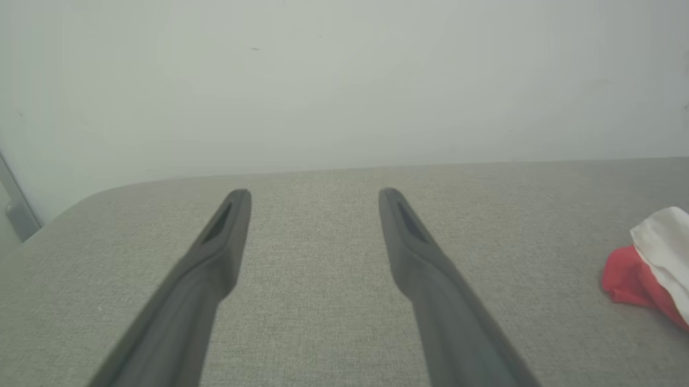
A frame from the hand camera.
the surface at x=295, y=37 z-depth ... 557mm.
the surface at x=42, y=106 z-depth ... 605mm.
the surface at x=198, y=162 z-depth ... 677mm.
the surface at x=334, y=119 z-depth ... 637mm.
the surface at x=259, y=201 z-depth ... 405mm.
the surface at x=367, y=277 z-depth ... 280mm.
